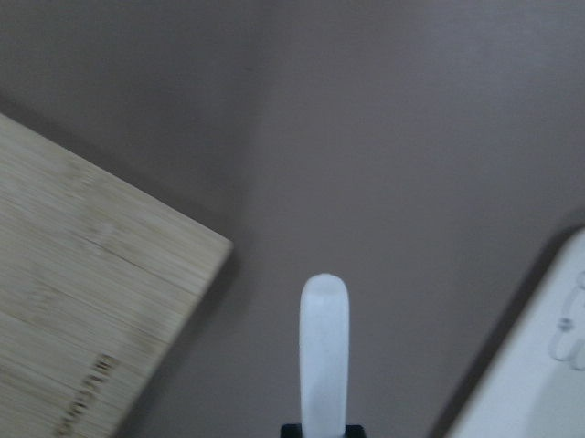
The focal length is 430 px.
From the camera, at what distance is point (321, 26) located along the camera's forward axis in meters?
0.246

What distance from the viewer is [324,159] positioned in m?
0.255

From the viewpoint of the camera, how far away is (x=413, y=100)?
0.260 metres

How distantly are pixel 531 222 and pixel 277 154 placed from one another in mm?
174

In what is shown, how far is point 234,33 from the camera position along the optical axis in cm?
23.9

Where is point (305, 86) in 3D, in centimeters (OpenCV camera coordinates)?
(0.7, -7.9, 24.8)

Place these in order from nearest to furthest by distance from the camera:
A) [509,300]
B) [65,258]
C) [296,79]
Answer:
1. [65,258]
2. [296,79]
3. [509,300]

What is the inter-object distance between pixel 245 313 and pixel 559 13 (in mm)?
274

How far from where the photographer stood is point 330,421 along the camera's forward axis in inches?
5.72

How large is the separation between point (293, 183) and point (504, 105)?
0.144 meters

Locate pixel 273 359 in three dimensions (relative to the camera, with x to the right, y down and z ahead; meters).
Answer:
(-0.012, 0.085, 0.262)

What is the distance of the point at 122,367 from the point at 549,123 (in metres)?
0.302

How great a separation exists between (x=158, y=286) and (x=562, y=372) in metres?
0.276

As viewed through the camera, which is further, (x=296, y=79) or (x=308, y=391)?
(x=296, y=79)

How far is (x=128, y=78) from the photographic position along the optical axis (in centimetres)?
23.3

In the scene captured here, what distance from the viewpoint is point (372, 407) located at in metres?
0.275

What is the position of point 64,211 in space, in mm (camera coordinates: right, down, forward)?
(-120, -5, 224)

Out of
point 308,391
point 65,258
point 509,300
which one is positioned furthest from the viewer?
point 509,300

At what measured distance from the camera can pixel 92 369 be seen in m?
0.235

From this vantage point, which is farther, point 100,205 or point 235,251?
point 235,251

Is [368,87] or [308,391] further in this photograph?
[368,87]

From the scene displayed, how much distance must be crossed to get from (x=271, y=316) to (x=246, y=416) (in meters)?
0.065

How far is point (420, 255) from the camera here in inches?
10.65
